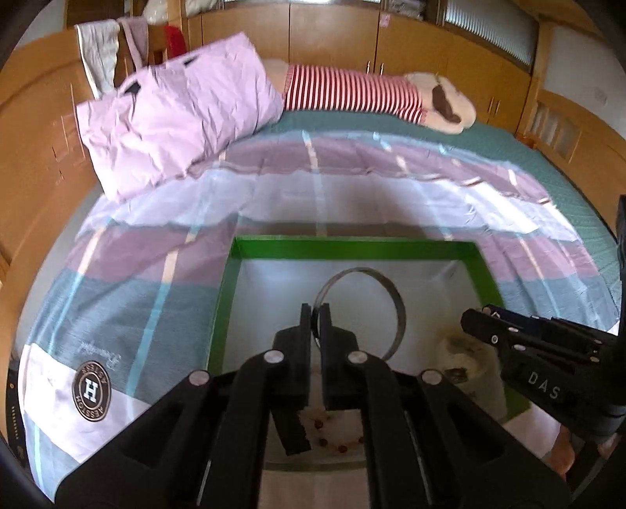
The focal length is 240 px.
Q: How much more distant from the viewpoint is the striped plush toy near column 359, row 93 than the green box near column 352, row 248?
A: approx. 47.7cm
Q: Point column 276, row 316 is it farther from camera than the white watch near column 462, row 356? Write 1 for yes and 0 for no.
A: 1
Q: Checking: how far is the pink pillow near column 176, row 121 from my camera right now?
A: approx. 38.6cm
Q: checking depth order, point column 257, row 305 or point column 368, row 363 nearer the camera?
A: point column 368, row 363
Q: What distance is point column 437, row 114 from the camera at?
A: approx. 68.0cm
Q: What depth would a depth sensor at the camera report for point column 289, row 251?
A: approx. 24.1cm
